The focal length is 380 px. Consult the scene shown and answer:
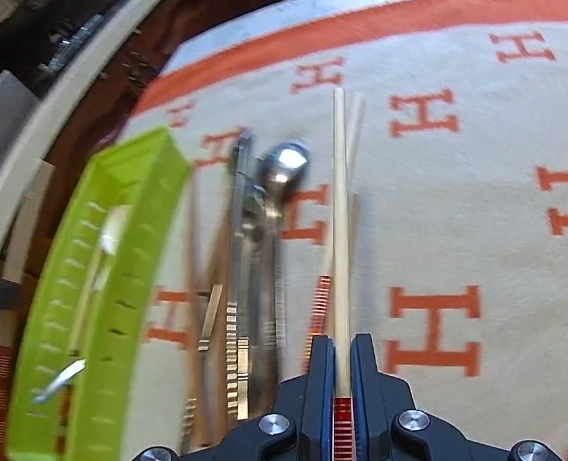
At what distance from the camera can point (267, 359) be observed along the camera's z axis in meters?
0.20

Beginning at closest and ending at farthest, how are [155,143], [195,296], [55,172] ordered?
1. [195,296]
2. [155,143]
3. [55,172]

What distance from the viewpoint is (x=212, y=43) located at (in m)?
0.51

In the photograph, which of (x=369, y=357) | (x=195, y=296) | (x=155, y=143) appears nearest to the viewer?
(x=369, y=357)

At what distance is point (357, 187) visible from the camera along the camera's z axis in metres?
0.24

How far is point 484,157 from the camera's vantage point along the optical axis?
0.20m

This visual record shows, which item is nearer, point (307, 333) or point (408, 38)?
point (307, 333)

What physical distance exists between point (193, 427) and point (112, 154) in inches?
10.69

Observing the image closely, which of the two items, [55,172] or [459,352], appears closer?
[459,352]

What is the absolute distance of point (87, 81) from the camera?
0.52 meters

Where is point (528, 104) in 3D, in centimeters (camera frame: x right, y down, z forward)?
(15.9, -8.9, 20.7)

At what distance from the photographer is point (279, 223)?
0.804ft

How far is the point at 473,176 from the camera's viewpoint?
0.20 metres

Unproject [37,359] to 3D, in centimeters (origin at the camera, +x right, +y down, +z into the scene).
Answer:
(-22.6, 10.8, 27.6)

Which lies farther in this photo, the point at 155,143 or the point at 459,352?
the point at 155,143

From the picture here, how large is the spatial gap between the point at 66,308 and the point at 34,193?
240 millimetres

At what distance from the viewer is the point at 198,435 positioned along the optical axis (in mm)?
201

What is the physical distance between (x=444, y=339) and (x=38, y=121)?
55.9 cm

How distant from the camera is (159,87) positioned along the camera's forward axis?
19.50 inches

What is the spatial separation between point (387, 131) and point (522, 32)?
0.524 ft

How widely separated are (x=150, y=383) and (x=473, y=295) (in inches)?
8.44

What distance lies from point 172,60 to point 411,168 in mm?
476

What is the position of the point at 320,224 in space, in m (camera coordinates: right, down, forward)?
(0.023, -0.003, 0.237)
